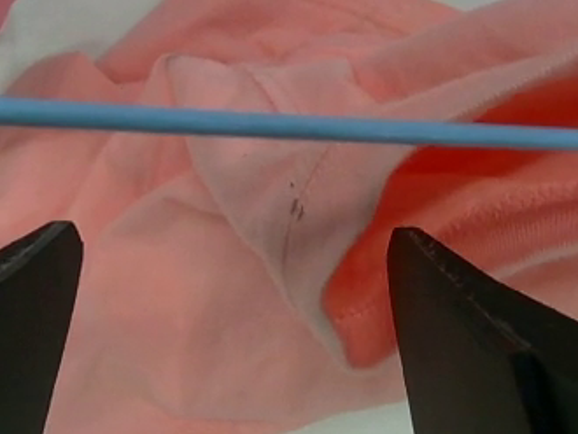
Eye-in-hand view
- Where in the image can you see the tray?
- Tray not visible.
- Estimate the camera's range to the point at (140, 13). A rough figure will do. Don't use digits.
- Thirty-five centimetres.
